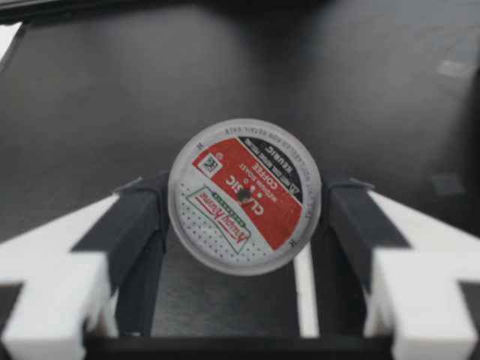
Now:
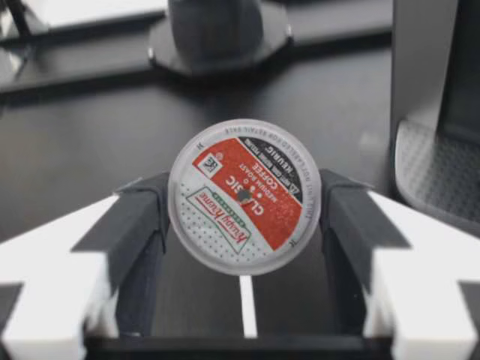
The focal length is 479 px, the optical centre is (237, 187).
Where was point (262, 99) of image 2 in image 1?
[317, 17]
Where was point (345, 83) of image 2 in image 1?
out of view
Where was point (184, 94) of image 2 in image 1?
[226, 10]
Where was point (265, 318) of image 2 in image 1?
[323, 274]
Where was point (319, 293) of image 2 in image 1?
hidden
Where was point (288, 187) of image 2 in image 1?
moved
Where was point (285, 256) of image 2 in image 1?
moved
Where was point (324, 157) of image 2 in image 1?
[393, 86]
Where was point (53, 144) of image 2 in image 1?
[78, 66]
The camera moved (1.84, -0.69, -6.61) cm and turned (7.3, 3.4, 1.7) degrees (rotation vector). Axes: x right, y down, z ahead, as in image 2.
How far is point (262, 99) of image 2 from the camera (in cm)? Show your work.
Match in image 1: (317, 17)
Lens distortion: small
With the camera's turn undone = (317, 17) rotated by (-7.3, -3.4, -1.7) degrees = (282, 82)
Shift in x = 282 - 262 = 20 px
Pixels from centre = 282 - 237 = 45 px
Depth = (focal length · move right - pixels from centre · move ahead) / shift = (479 · 1.84 - 45 · (-6.61)) / 20 = (881.36 - (-297.45)) / 20 = 1178.81 / 20 = 58.9 cm
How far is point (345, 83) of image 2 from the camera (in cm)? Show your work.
Match in image 1: out of view, so can't triangulate
Estimated depth ≈ 59.8 cm
